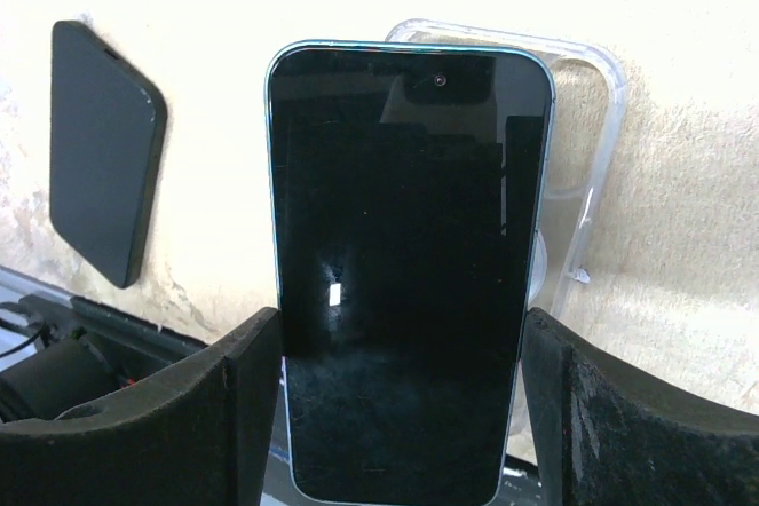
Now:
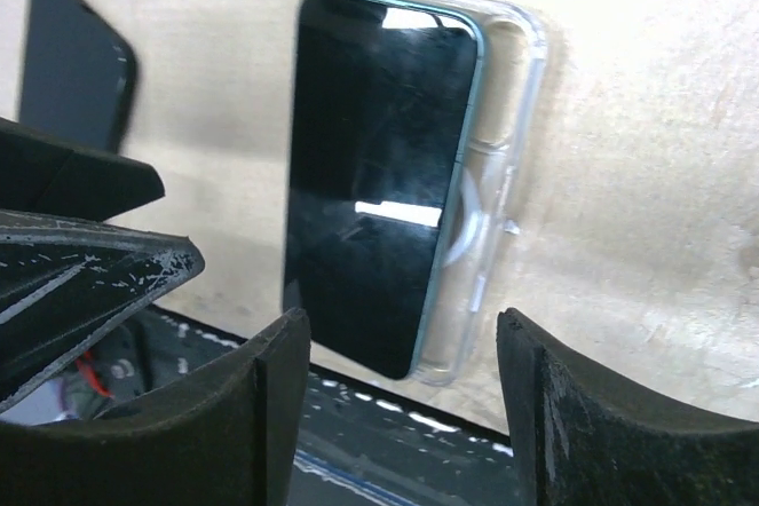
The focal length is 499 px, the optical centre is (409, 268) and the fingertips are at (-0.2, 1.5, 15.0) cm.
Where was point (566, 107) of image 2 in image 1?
[645, 150]
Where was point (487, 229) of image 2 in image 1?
[554, 276]
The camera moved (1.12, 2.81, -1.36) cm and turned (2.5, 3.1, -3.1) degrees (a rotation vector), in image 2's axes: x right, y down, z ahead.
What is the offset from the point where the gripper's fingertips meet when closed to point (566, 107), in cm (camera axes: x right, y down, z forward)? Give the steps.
Same point in image 1: (645, 150)
Lens distortion: small
With the camera's turn undone = (645, 150) rotated by (-2.5, -3.1, 3.1) degrees = (616, 187)
Disparity in y = 187 - 107 = 80 px
Pixels from centre = 187 - 268 = -81 px
Depth = (focal length · move down - pixels from centre · move ahead) / disparity = (499 · 2.81 - (-81) · (-1.36)) / 80 = (1402.19 - 110.16) / 80 = 1292.03 / 80 = 16.2 cm
Right of the camera = (x - centre x) · depth / focal length = (566 - 409) · 16.2 / 499 = 5.1 cm
Down from the camera = (y - centre y) · depth / focal length = (107 - 268) · 16.2 / 499 = -5.2 cm
Offset = (right, down, depth) - fingertips = (5.1, -5.2, 16.2) - (-0.2, 1.5, 15.0) = (5.3, -6.7, 1.2) cm
Between the fingers? no
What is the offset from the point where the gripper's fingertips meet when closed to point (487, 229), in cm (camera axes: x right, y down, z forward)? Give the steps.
Same point in image 1: (554, 276)
Lens distortion: small
With the camera's turn undone = (554, 276) rotated by (-2.5, -3.1, 3.1) degrees = (524, 305)
Disparity in y = 305 - 229 = 76 px
Pixels from centre = 305 - 268 = 37 px
Depth = (focal length · move down - pixels from centre · move ahead) / disparity = (499 · 2.81 - 37 · (-1.36)) / 76 = (1402.19 - (-50.32)) / 76 = 1452.51 / 76 = 19.1 cm
Right of the camera = (x - centre x) · depth / focal length = (487 - 409) · 19.1 / 499 = 3.0 cm
Down from the camera = (y - centre y) · depth / focal length = (229 - 268) · 19.1 / 499 = -1.5 cm
Offset = (right, down, depth) - fingertips = (3.0, -1.5, 19.1) - (-0.2, 1.5, 15.0) = (3.2, -3.0, 4.1) cm
Between the fingers? no
